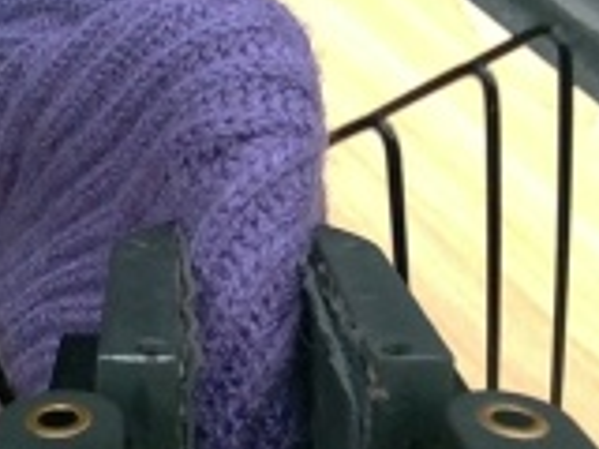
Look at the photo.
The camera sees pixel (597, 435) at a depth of 35 centimetres.
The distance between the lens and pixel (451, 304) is 37 centimetres.
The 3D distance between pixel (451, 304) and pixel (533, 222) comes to 7 centimetres.
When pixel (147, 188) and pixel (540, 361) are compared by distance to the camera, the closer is pixel (147, 188).
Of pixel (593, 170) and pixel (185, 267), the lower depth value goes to pixel (185, 267).
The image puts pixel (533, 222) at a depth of 41 centimetres.
